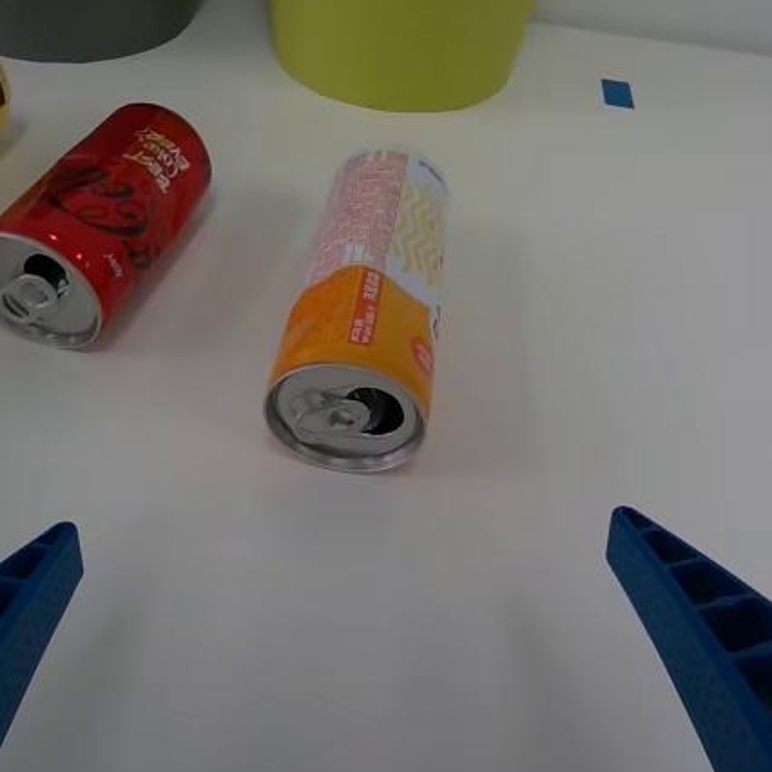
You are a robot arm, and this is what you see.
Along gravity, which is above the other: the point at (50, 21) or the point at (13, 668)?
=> the point at (13, 668)
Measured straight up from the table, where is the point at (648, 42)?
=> 0.0 cm
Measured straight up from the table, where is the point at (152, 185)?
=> 4.1 cm
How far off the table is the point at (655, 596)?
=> 8.9 cm
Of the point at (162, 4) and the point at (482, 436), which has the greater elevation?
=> the point at (162, 4)
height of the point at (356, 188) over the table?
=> 4.8 cm
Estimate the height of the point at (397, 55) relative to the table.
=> 3.4 cm
